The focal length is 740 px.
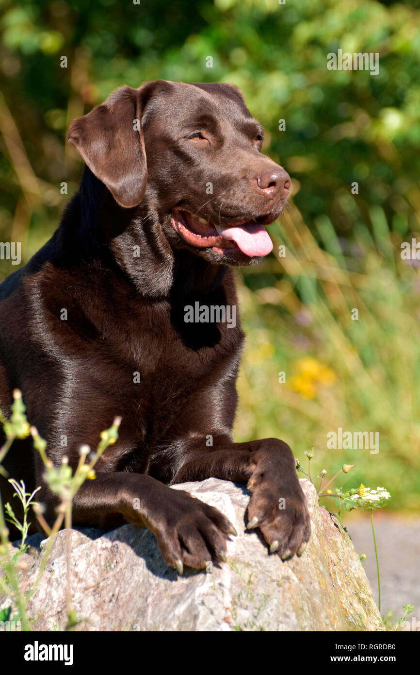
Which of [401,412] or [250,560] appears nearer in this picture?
[250,560]

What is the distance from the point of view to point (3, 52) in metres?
9.73

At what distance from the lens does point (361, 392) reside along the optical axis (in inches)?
223

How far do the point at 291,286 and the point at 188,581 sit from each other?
5.02 m

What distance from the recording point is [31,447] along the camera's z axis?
3057mm

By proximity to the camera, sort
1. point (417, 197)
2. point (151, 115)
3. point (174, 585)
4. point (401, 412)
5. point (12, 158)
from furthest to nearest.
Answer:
1. point (12, 158)
2. point (417, 197)
3. point (401, 412)
4. point (151, 115)
5. point (174, 585)

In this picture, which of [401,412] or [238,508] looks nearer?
[238,508]

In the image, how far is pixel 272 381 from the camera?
592 cm

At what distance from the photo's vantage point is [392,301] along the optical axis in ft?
19.2

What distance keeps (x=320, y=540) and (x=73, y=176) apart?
8.34m

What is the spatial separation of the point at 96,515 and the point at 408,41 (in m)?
4.78

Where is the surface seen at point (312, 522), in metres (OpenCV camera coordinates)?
(0.33, 0.60, 2.40)

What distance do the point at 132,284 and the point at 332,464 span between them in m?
2.86

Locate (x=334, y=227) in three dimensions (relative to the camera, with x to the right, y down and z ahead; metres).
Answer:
(1.34, -1.19, 7.99)

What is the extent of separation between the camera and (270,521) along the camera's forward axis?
2.22m

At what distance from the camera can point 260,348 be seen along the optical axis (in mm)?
5848

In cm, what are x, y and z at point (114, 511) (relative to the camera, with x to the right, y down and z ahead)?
(-31, 56, 238)

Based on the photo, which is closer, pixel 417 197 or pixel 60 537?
pixel 60 537

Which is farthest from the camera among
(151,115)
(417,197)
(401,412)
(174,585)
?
(417,197)

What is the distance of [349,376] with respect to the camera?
19.3 ft

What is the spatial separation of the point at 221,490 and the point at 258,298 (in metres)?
4.47

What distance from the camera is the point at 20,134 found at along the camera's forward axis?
32.9 feet

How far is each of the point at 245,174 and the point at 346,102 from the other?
4408 mm
